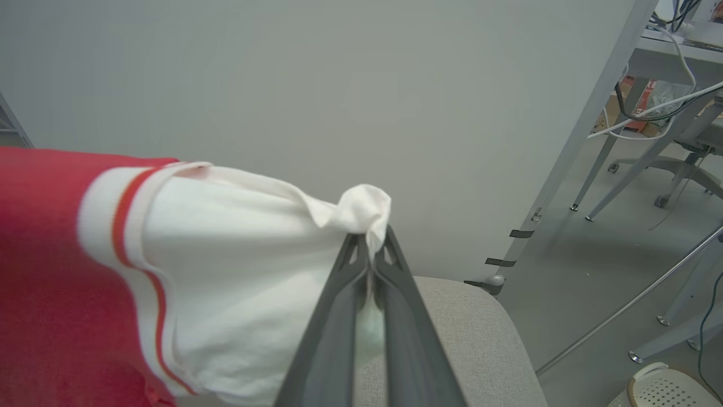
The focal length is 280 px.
> Distance, pixel <519, 229> to pixel <287, 67>? Give it in millimetres.
In the real scene, pixel <519, 229> and pixel <287, 67> are separated by 563 mm, point to point.
> Pixel <205, 141> — depth? Give it in millimetres.
The depth of pixel <205, 141> is 561 mm.
> Report the depth value at pixel <519, 229>. Give it in millimetres.
The camera depth at pixel <519, 229> is 598 mm.
> depth from camera for pixel <61, 109>
Give it in millimetres.
The camera sees pixel <61, 109> at a depth of 551 mm.
> Is pixel <608, 383> located more distant from the camera compared to pixel <287, 67>?
yes
> what is distance of pixel <544, 140> to the camera
Give it in millimetres.
Pixel <544, 140> sits 475 mm from the camera.
> what depth is pixel <536, 75> at
Give it in millimetres.
The camera depth at pixel <536, 75> is 415 mm.
